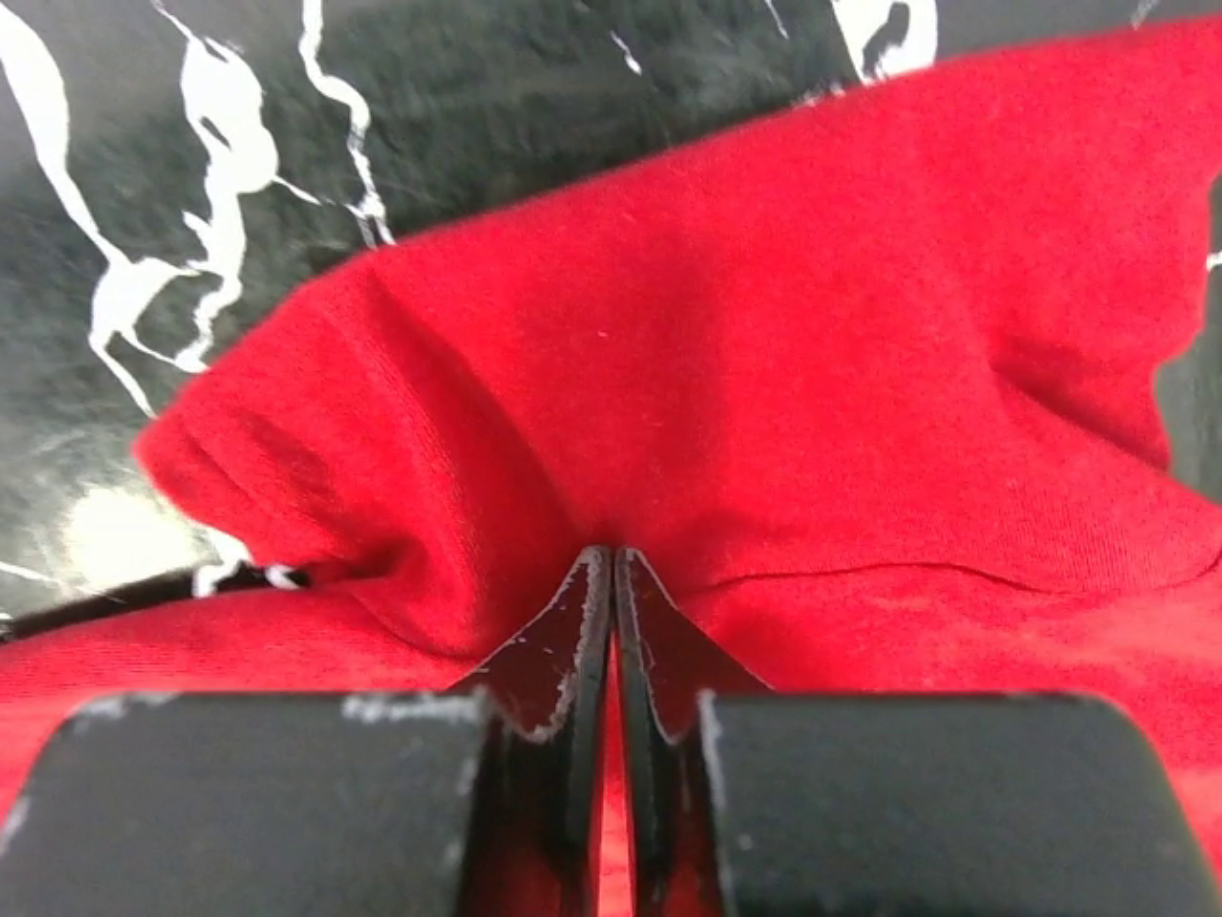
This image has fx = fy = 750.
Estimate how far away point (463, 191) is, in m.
0.123
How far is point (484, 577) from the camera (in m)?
0.138
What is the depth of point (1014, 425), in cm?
13.3
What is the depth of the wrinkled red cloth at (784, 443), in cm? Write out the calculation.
True size ≈ 19.1 cm
Endpoints: (142, 443), (1163, 443)
Size in the image = 1163 - 142 = 1021 px
Distance from the camera = focal length * true size / size in the image = 750 * 19.1 / 1021 = 14.0 cm
